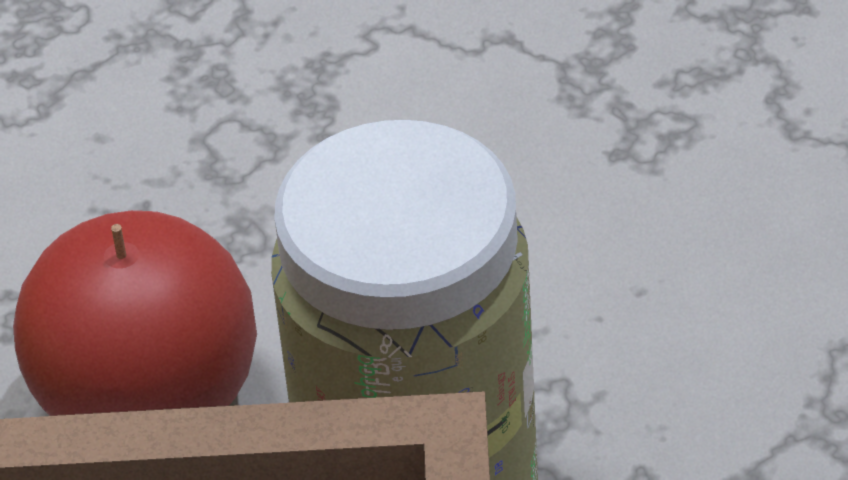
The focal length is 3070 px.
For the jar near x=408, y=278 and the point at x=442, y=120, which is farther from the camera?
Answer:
point at x=442, y=120
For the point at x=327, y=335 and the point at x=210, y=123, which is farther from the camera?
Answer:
point at x=210, y=123
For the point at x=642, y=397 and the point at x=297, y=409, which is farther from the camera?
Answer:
point at x=642, y=397
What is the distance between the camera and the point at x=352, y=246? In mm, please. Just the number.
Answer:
690
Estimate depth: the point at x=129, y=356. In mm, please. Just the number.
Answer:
758
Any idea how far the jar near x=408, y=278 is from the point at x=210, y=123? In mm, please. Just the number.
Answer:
208
